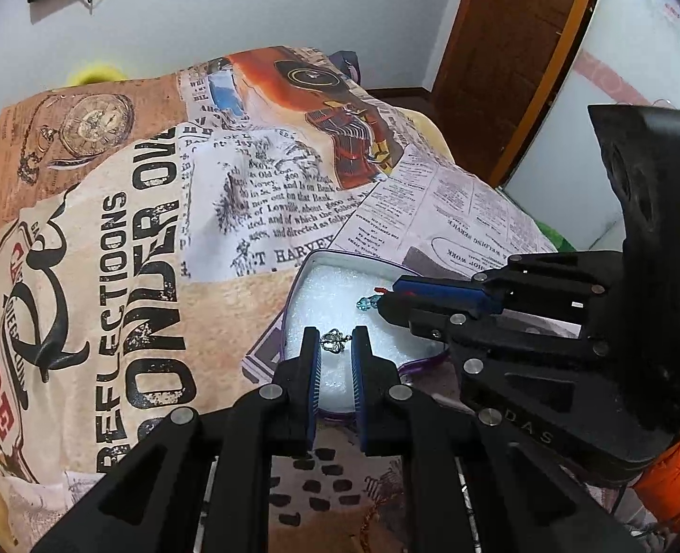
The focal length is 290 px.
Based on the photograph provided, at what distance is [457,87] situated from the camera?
157.5 cm

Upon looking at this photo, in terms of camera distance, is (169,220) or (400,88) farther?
(400,88)

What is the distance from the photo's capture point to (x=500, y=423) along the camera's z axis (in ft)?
0.208

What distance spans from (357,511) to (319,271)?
141 mm

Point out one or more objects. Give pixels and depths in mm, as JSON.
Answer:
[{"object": "small silver ornament", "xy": [335, 340], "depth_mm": 154}, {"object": "printed newspaper-style bedcover", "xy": [148, 251], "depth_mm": 174}, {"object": "heart-shaped tin", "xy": [311, 261], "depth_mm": 176}, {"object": "wooden door", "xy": [513, 52], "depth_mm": 1103}, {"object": "blue bead", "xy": [364, 304], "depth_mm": 165}]

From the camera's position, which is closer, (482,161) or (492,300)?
(492,300)

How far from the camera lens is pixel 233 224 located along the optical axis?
207mm

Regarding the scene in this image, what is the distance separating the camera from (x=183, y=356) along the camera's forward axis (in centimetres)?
14.3

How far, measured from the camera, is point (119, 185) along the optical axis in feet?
0.609

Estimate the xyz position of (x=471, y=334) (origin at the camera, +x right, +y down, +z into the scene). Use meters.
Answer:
(0.050, 0.023, 0.103)

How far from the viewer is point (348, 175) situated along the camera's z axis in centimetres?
28.4

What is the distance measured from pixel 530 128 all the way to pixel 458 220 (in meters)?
1.017

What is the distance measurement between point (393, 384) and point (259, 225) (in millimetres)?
161

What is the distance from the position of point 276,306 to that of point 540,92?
3.893 ft

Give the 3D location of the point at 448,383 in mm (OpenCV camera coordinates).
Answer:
(67, 67, 164)

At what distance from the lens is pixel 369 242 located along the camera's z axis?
0.227m

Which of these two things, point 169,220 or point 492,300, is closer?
point 492,300

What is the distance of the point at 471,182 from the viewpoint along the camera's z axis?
0.305 m
